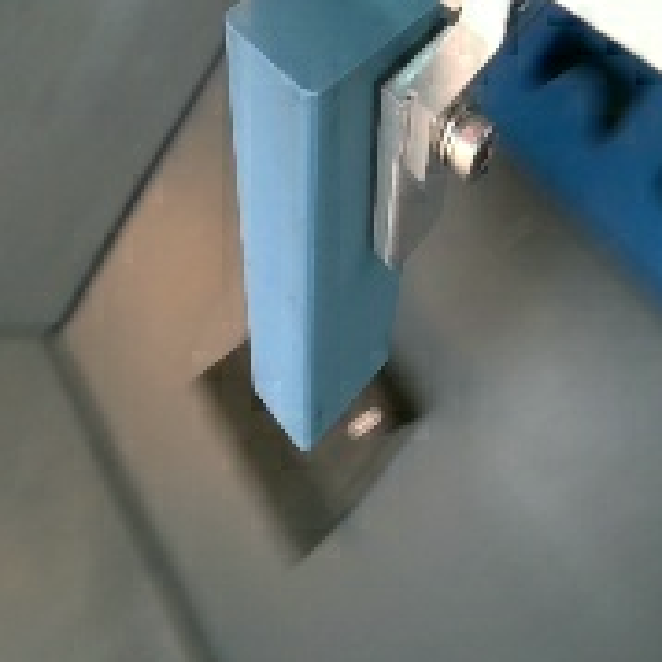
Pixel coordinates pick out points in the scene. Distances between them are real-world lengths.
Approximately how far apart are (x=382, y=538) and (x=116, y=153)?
305mm

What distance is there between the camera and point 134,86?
443mm

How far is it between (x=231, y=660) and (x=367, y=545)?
0.133 m

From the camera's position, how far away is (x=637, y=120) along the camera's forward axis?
0.913ft

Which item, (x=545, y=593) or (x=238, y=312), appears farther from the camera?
(x=238, y=312)

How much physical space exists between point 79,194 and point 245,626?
0.950ft

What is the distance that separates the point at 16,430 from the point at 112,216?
156 mm

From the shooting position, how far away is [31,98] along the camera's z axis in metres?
0.436

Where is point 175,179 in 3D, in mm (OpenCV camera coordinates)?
(-126, -93, 463)

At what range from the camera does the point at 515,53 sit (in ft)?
0.994

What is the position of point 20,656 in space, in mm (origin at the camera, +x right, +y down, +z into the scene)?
(-223, 175, 418)

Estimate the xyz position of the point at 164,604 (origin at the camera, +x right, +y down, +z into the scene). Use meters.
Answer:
(-0.128, 0.157, 0.448)

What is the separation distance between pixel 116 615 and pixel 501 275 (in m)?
0.335

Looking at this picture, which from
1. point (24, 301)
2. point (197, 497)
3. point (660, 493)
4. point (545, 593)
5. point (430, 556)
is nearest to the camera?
point (660, 493)

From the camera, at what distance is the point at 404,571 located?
14.95 inches

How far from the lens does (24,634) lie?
16.68 inches

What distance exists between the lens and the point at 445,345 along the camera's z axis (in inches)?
14.54

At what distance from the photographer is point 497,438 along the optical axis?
355 millimetres

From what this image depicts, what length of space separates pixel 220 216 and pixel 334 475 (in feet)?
0.567

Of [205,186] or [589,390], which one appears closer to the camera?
[589,390]

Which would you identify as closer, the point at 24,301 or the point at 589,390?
the point at 589,390

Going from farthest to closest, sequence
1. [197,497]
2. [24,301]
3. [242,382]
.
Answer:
[24,301] → [197,497] → [242,382]

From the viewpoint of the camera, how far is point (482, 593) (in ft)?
1.176
